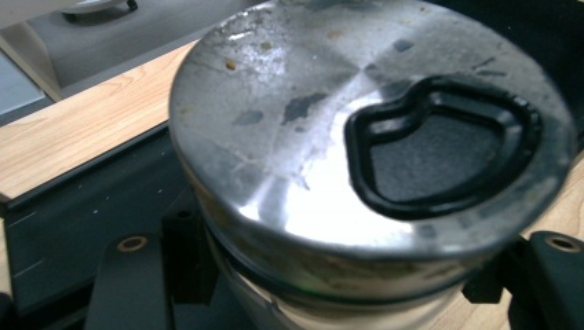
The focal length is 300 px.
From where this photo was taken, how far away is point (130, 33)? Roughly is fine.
1.5 meters
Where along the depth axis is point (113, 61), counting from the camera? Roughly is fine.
1.3 meters
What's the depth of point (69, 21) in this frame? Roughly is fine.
1.6 meters
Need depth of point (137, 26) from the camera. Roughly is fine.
1.5 meters
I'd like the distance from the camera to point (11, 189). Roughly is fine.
0.2 meters
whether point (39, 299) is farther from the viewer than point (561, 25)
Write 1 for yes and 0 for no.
0
